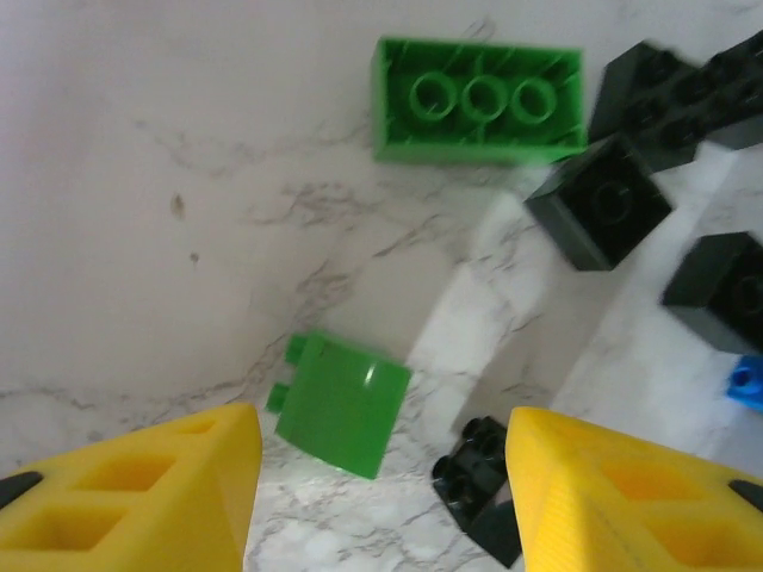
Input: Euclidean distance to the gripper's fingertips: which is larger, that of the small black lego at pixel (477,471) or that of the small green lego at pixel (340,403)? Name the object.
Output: the small black lego
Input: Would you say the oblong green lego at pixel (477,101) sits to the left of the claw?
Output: no
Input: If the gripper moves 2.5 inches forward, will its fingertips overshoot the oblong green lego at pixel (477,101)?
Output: no
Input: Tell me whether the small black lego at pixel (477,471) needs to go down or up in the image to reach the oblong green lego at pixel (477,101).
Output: up
